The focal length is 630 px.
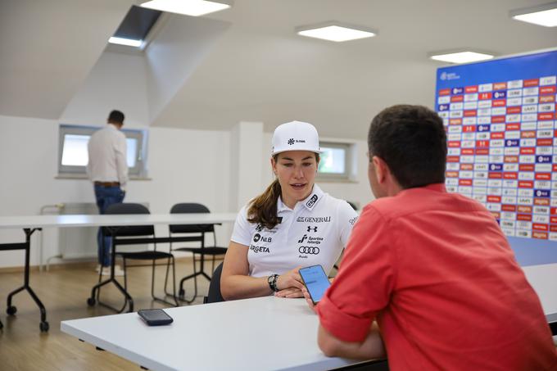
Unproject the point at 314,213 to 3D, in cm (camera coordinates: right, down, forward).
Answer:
(15, 12, 272)

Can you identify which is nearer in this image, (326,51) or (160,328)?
(160,328)

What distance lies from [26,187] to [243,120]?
9.13ft

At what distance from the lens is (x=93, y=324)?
6.22 feet

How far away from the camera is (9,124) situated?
7.01 metres

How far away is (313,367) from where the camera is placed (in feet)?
5.20

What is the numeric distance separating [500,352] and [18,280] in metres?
6.15

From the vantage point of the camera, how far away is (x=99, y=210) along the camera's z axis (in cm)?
718

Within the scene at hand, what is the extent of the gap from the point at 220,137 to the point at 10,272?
3.07 meters

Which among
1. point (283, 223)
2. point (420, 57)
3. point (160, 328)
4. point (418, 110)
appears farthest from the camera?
point (420, 57)

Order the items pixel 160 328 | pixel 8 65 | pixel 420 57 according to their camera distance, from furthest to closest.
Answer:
pixel 420 57 > pixel 8 65 > pixel 160 328

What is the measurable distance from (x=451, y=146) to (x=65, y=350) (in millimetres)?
3379

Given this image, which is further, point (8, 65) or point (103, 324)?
point (8, 65)

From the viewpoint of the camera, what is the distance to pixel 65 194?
24.3ft

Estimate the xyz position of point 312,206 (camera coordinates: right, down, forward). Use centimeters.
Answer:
(15, 9, 272)

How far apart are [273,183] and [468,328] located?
4.92 feet

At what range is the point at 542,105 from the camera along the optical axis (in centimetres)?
464

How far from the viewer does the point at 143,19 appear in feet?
25.6

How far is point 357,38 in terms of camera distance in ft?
22.5

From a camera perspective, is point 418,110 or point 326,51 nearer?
point 418,110

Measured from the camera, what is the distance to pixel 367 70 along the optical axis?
7793 mm

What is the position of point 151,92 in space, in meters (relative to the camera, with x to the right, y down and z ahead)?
(-1.59, -1.18, 7.99)

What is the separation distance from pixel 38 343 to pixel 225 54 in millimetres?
3651
